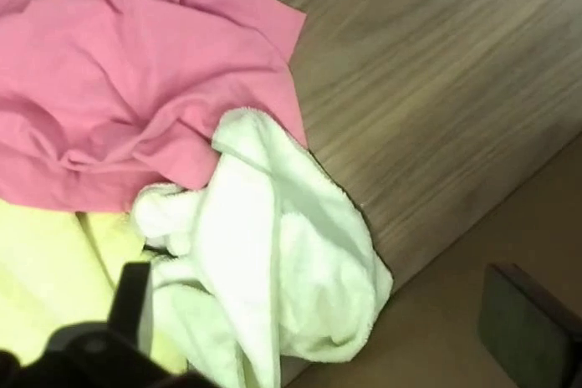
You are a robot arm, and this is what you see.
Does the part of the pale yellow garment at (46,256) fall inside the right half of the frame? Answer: no
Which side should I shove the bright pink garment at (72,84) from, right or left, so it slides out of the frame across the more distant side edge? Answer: left
